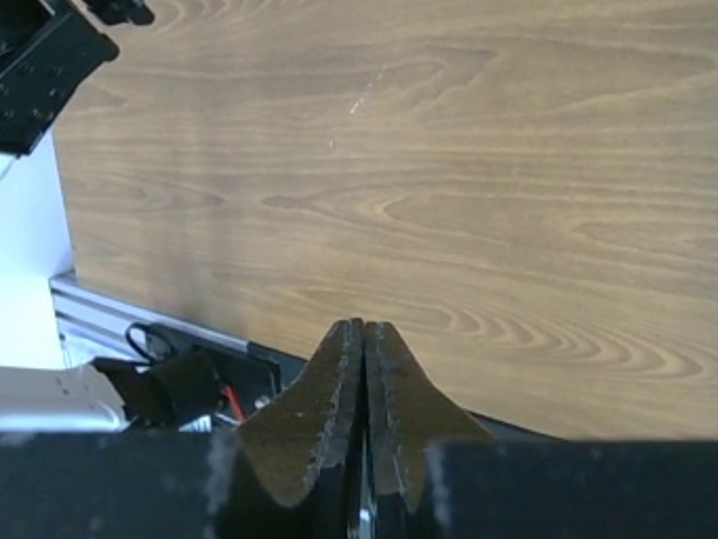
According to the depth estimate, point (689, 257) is 17.9 inches from the camera.
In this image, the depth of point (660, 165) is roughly 17.7 inches.
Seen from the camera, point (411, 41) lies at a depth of 21.0 inches.
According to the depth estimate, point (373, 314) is 25.1 inches from the camera.
